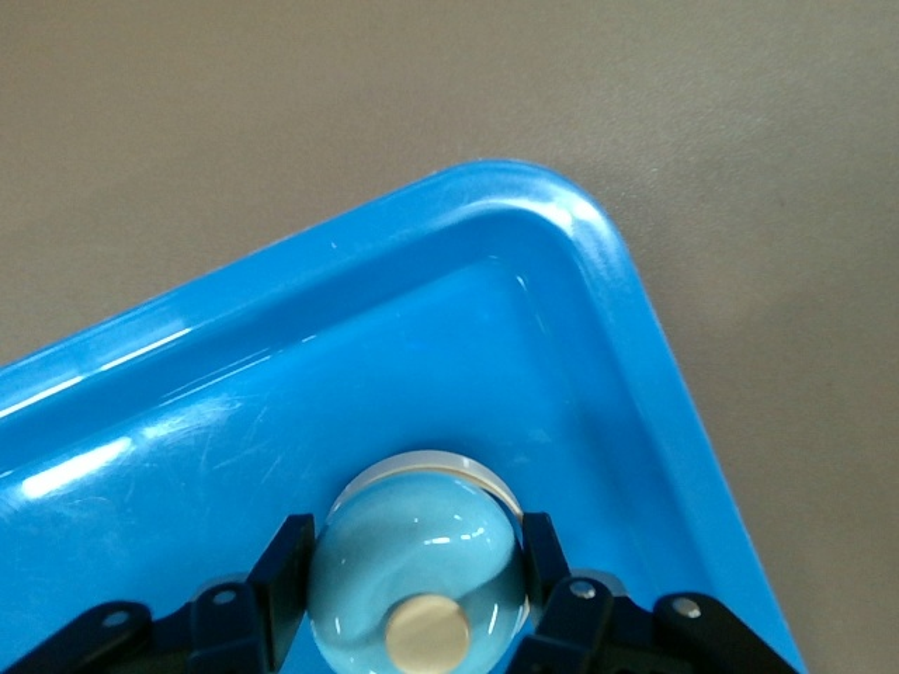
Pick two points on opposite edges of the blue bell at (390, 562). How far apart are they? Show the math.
Real size ~ 5.3 cm
Edges: (312, 562), (523, 562)
Size in pixels = 523 - 312 = 211 px
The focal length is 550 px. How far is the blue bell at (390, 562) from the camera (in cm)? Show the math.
Depth = focal length * real size / size in pixels = 550 * 5.3 / 211 = 13.8 cm
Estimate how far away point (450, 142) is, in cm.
17.5
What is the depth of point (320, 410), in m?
0.174
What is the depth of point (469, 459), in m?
0.163
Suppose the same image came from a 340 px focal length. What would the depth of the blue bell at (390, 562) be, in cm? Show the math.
Depth = focal length * real size / size in pixels = 340 * 5.3 / 211 = 8.5 cm
